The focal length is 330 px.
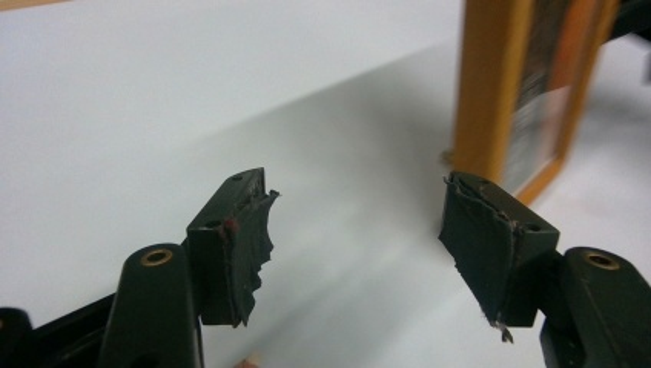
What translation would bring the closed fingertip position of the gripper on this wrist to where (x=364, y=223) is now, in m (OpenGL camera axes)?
(0.012, -0.020, -0.080)

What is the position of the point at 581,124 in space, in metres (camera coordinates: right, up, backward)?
(0.226, 0.053, -0.293)

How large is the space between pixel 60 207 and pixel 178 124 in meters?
0.077

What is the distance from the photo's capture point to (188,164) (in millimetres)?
193

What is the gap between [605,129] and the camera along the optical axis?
295 millimetres

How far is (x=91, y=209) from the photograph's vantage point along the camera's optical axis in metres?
0.167

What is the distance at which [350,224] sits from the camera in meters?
0.189

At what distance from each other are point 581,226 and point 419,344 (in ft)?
0.485

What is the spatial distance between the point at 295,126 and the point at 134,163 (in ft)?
0.328

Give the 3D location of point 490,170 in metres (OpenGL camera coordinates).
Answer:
(0.081, 0.007, -0.163)

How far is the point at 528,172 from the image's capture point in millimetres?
209

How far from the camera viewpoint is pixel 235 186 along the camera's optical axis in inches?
3.56

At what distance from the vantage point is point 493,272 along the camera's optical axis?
0.257 feet

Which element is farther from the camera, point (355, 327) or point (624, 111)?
point (624, 111)

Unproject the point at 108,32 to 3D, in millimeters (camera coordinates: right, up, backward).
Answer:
(-166, 116, -252)

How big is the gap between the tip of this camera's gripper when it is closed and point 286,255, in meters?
0.075

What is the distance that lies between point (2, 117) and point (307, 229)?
186 millimetres

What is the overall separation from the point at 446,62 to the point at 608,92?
6.99 inches

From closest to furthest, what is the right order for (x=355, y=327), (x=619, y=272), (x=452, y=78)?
(x=619, y=272) → (x=355, y=327) → (x=452, y=78)

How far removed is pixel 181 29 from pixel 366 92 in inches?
6.24

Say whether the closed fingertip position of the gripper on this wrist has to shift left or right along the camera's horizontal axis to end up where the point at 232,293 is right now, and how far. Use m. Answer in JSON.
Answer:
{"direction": "left", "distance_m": 0.031}

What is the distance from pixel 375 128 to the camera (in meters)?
0.241

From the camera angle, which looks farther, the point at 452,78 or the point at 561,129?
the point at 452,78

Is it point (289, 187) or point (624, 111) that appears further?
point (624, 111)

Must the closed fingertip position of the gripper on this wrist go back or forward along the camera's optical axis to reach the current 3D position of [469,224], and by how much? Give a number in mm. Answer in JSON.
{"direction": "back", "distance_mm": 24}

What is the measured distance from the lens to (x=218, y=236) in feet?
0.233

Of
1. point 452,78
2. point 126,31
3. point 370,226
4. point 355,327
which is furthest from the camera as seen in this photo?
point 452,78
